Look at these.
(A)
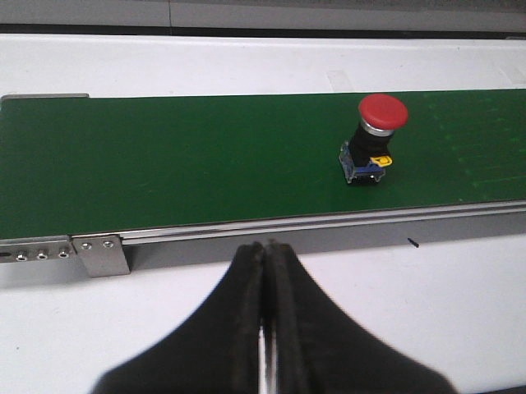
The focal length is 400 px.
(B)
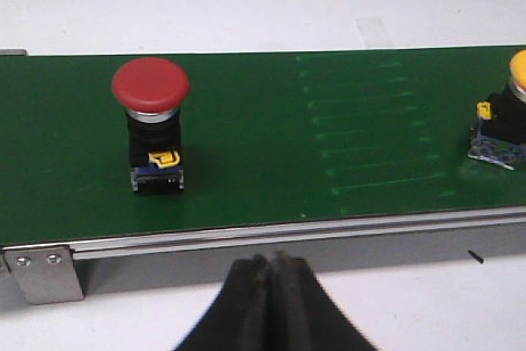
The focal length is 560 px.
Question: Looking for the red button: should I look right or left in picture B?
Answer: Left.

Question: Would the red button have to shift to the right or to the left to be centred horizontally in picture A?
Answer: Left.

